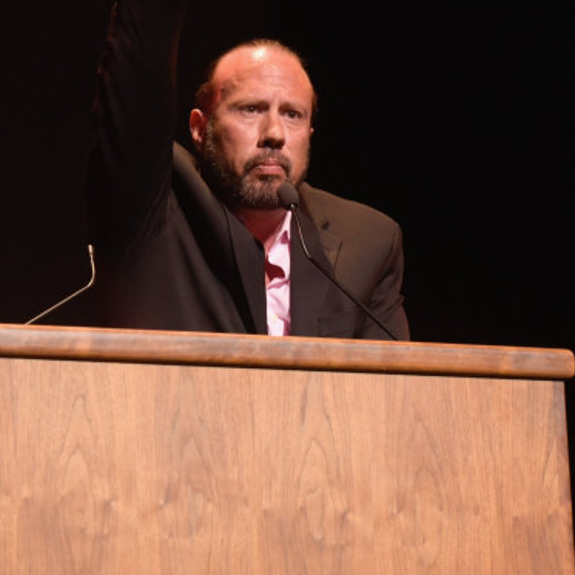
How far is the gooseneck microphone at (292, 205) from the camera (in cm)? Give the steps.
Edges: (285, 184), (389, 339)
Actual span parallel to the image plane ≈ 26.1 cm
Span in the image = sqrt((389 - 285)^2 + (339 - 184)^2) = 187 px
Focal length ≈ 2940 px
Depth = focal length * actual span / span in the image = 2940 * 26.1 / 187 = 410.3 cm
